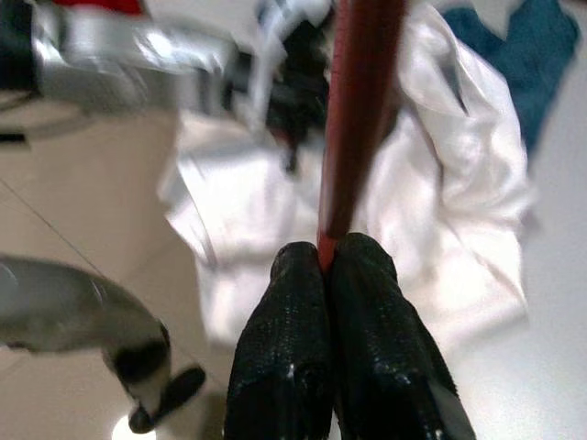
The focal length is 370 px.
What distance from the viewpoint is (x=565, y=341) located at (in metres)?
0.248

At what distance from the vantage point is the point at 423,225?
0.273 m

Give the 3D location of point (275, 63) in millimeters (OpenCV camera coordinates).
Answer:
(-12, -101, 244)

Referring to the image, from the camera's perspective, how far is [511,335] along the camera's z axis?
0.797 feet

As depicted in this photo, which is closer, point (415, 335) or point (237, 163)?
point (415, 335)

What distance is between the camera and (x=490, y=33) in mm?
525

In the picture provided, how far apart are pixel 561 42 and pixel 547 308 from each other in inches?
15.41

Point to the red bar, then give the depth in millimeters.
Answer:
[362, 110], 57 millimeters

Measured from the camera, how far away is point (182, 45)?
25.0 cm

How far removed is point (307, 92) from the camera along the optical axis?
25.5cm

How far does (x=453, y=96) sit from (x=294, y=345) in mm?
308

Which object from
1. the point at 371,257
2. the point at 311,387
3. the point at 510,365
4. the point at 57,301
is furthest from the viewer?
the point at 57,301

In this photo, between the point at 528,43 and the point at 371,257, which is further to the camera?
the point at 528,43

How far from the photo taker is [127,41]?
0.794ft

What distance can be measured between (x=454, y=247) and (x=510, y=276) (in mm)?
40

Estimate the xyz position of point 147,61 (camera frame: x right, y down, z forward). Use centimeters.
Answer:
(-9.7, -10.3, 24.5)

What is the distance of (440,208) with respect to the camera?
285 mm

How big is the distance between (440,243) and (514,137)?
0.394ft
